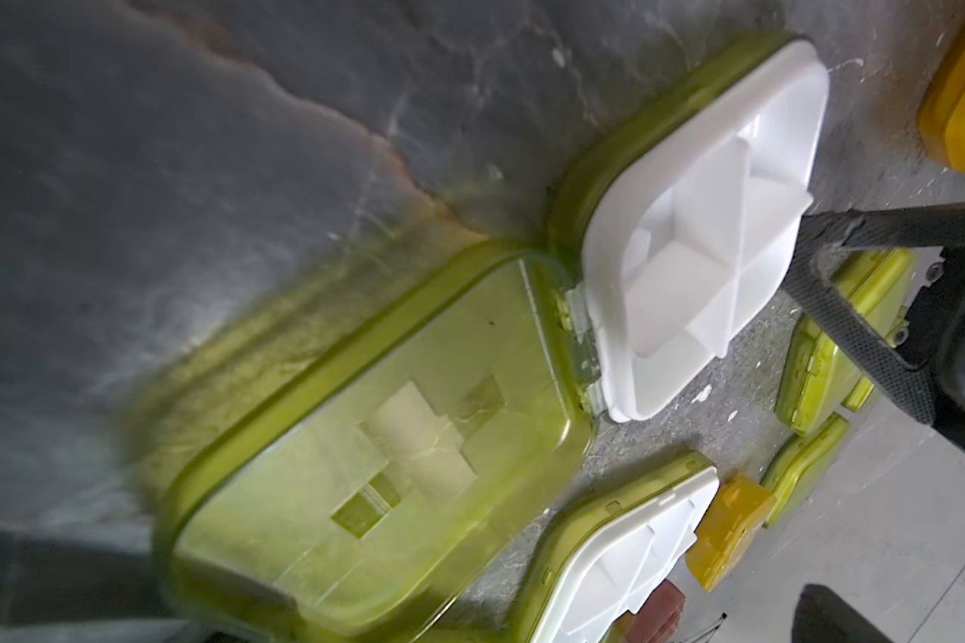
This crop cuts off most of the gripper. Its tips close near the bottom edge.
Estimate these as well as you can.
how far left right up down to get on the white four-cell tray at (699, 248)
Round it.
3cm to the right, then 6cm up.
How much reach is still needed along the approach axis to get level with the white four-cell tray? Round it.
4cm.
